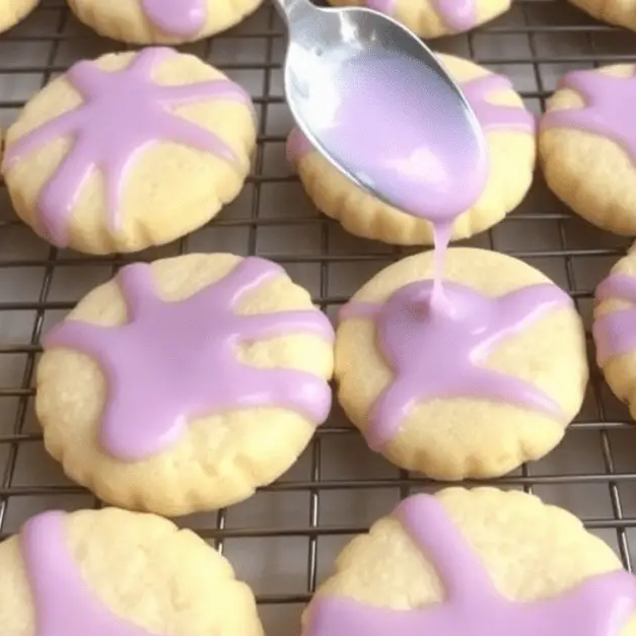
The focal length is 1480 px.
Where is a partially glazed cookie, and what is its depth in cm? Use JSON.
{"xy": [185, 382], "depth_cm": 27.0}
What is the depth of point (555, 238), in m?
0.317
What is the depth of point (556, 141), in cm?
31.3
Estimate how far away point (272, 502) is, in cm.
28.2
